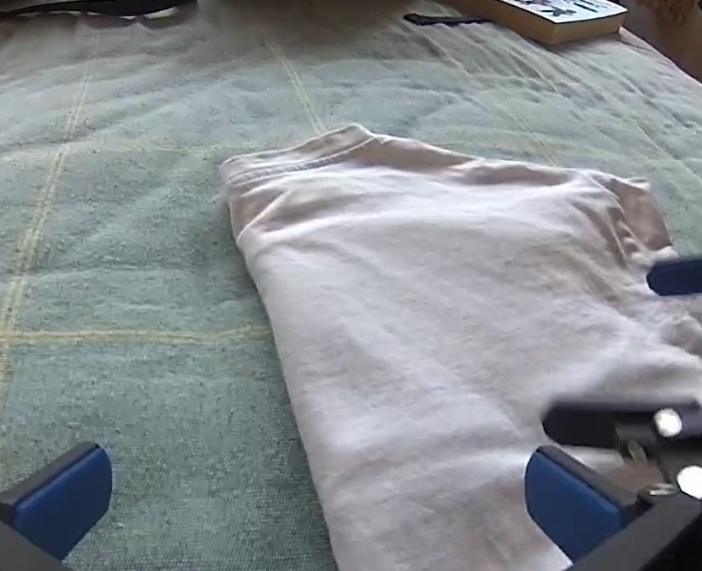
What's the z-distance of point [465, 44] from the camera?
59.3 cm

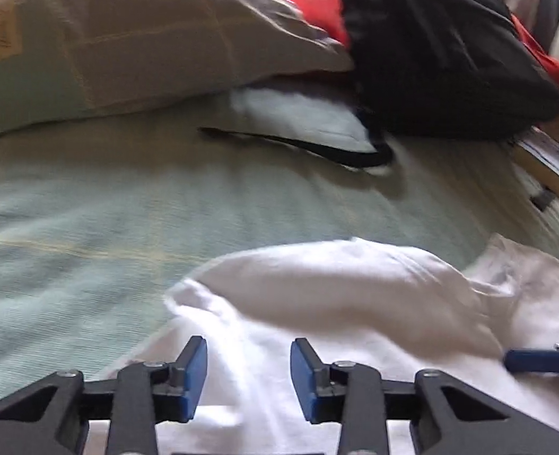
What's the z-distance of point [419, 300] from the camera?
24.4 cm

